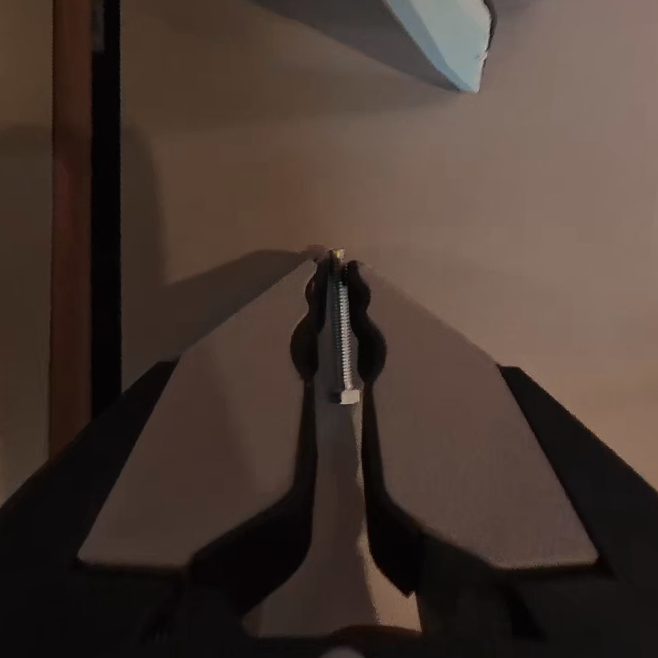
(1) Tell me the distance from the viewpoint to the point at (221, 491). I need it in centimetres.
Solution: 7.3 centimetres
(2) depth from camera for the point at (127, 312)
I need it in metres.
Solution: 0.163 metres
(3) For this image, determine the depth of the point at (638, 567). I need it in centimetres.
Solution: 6.4 centimetres
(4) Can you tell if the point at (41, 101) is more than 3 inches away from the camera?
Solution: yes
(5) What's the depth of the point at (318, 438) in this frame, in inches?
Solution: 6.5 inches
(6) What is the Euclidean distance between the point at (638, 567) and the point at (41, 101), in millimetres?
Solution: 191 millimetres
